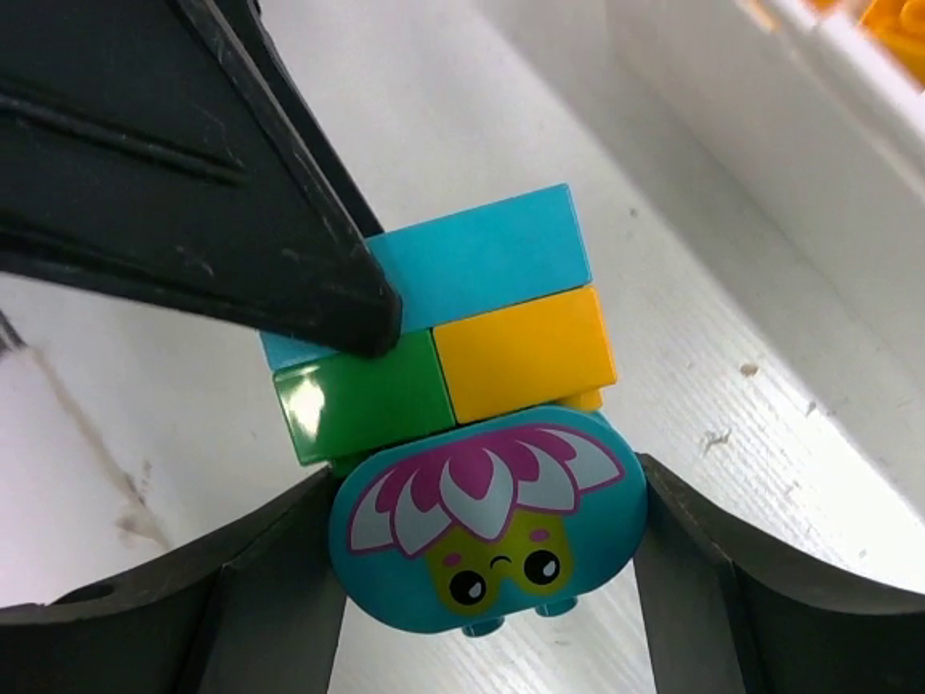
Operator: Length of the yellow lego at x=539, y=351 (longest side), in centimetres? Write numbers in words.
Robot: three centimetres
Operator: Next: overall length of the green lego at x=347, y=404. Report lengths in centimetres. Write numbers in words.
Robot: three centimetres
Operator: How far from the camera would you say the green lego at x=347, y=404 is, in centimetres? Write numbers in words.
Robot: twelve centimetres
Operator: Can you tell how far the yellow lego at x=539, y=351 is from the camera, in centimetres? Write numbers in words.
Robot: twelve centimetres
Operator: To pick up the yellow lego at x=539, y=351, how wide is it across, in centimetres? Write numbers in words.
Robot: two centimetres
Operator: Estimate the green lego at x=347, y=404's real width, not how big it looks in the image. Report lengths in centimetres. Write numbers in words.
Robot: two centimetres
